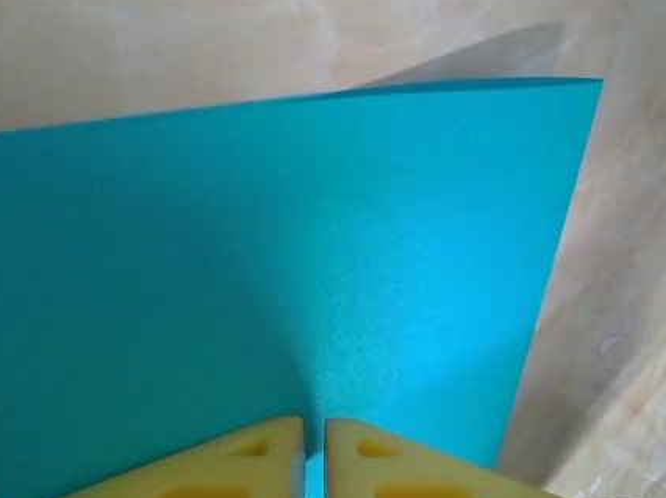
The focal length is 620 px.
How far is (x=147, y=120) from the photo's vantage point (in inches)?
2.33

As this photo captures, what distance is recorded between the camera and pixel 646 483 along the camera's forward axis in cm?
28.8

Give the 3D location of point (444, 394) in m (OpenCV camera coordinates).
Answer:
(0.021, 0.027, 0.118)

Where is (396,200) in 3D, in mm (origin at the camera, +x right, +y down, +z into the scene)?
(9, -7, 87)

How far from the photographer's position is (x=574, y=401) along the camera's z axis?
17.9 cm

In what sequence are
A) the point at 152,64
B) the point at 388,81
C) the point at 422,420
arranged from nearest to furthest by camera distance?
1. the point at 152,64
2. the point at 388,81
3. the point at 422,420

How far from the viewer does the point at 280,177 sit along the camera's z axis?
72 millimetres

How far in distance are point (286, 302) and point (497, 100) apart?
1.75 inches

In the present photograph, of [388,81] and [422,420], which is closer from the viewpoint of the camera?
[388,81]

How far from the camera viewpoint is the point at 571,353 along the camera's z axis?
0.165 m

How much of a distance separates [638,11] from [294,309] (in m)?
0.099

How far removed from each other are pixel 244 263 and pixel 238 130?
0.016 m

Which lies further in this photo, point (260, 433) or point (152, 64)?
point (260, 433)

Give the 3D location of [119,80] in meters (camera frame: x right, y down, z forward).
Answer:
(-0.020, -0.016, 0.057)

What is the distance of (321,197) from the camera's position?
0.078 metres

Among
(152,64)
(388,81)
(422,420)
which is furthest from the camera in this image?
(422,420)

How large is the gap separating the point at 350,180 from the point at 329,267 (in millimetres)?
12

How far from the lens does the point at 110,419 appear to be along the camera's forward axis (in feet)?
0.227

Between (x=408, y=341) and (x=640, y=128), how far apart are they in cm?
8.6

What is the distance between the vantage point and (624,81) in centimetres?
13.3

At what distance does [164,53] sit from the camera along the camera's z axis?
5.9cm

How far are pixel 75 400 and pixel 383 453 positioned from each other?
0.130 ft

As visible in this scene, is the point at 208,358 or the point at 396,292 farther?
the point at 396,292
